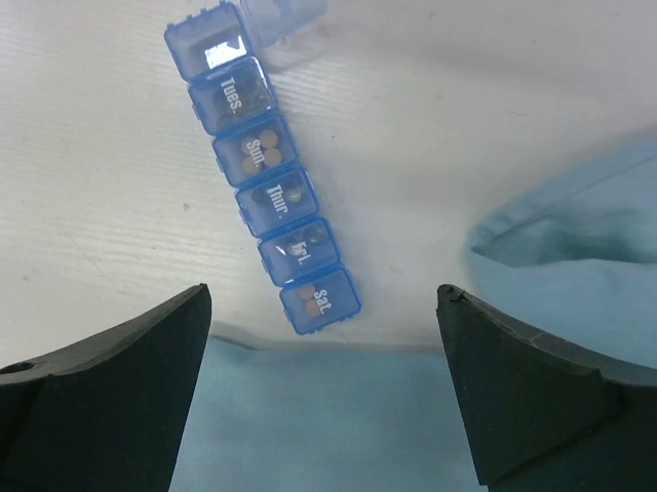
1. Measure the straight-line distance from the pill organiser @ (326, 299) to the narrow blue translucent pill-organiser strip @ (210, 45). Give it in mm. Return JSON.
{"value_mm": 140}
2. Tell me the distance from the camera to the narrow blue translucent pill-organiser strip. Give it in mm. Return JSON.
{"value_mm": 195}
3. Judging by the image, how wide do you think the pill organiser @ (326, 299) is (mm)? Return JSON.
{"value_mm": 25}
